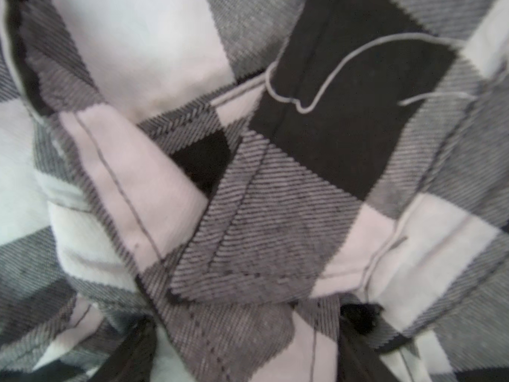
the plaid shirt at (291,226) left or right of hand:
Right.
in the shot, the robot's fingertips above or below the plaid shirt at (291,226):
Below.
